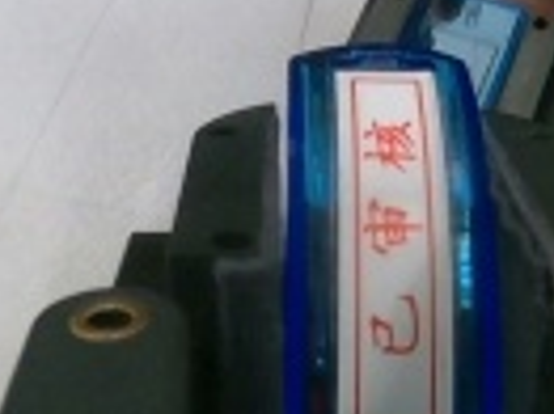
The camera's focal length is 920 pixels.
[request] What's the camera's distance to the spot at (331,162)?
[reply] 10.3 cm
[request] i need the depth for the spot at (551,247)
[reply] 8.6 cm
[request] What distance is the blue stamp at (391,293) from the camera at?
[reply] 9.6 cm
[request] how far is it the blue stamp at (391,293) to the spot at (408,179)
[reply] 1.3 cm
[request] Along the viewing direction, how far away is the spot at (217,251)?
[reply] 8.6 cm
